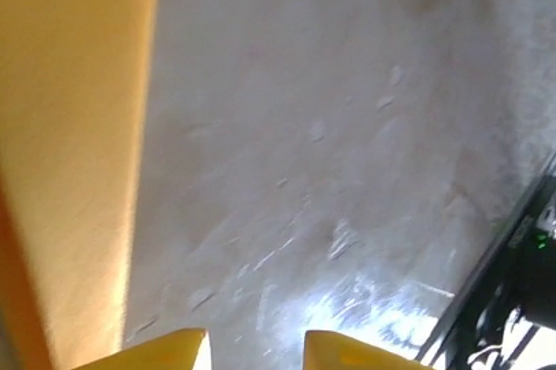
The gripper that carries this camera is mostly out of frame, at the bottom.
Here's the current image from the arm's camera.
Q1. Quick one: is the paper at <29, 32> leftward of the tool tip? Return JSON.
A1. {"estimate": true}

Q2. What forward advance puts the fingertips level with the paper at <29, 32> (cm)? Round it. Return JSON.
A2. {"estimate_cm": 1}

